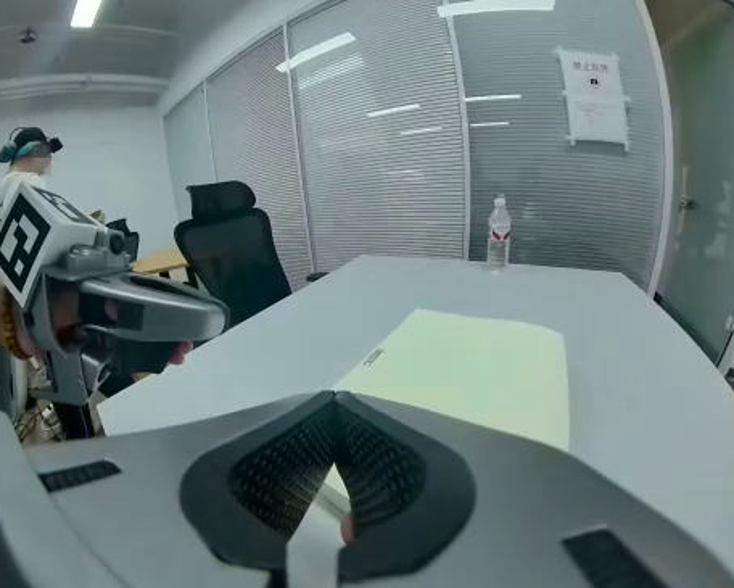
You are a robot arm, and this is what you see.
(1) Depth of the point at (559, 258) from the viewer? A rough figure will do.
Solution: 1.13 meters, roughly.
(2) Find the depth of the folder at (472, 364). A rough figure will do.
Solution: About 0.29 meters.
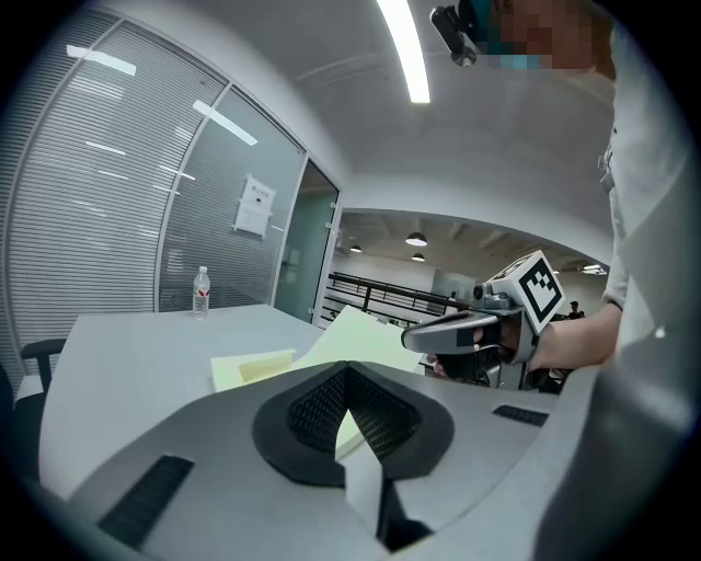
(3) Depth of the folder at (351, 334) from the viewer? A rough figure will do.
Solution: 0.54 meters, roughly.
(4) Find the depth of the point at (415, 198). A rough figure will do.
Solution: About 2.10 meters.
